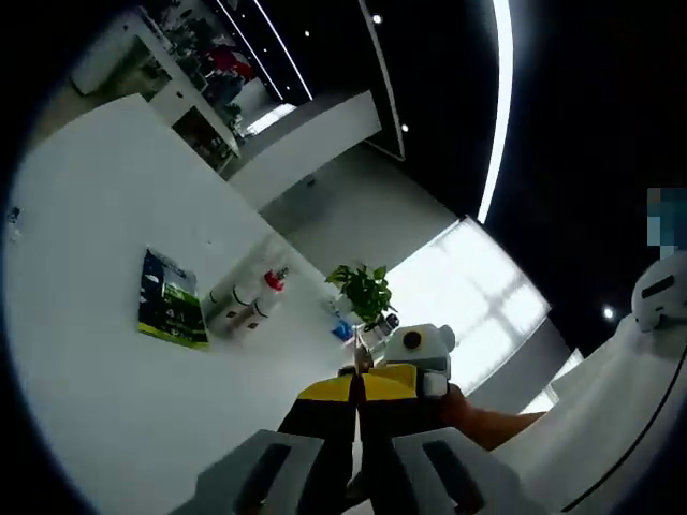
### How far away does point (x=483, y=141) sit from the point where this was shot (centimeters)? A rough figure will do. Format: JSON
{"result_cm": 184}

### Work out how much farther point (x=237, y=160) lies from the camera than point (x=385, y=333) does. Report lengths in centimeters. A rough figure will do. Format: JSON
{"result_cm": 124}

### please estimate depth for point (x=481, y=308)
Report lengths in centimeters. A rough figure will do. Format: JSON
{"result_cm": 226}

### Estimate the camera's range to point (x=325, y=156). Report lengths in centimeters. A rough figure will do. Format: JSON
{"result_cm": 265}

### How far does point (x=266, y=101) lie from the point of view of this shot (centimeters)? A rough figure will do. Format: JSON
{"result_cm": 452}

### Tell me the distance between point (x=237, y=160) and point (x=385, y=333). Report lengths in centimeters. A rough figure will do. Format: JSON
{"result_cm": 260}

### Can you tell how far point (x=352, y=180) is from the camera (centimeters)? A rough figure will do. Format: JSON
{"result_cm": 328}

